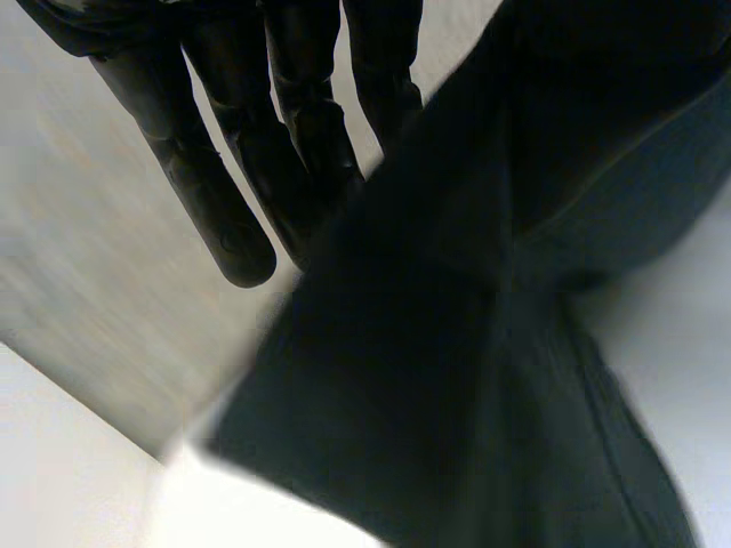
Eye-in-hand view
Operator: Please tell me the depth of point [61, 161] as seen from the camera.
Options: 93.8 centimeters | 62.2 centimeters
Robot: 62.2 centimeters
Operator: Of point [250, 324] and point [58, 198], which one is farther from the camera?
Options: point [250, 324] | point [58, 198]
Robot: point [250, 324]
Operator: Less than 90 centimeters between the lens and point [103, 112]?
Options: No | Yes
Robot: Yes
